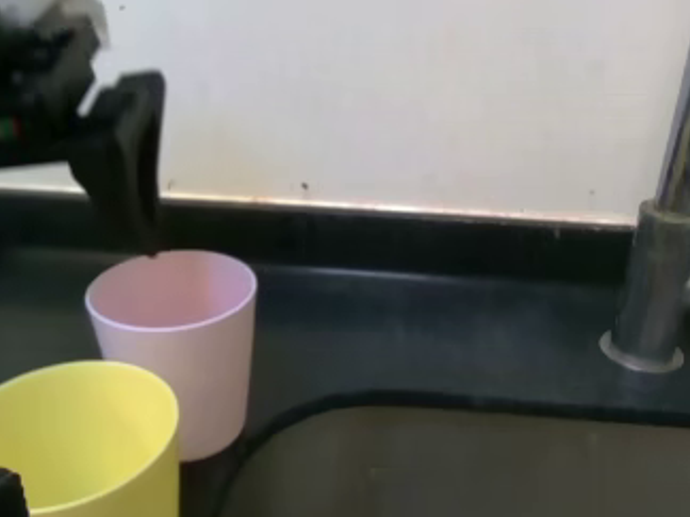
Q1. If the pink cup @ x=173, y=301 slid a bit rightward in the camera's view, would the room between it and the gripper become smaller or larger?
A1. Smaller

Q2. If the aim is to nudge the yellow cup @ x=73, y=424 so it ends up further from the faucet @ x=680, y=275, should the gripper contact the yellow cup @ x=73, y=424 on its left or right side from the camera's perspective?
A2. Right

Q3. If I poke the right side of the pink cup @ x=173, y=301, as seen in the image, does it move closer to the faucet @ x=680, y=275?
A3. No

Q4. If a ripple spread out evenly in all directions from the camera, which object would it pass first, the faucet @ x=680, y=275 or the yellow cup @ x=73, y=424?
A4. The yellow cup

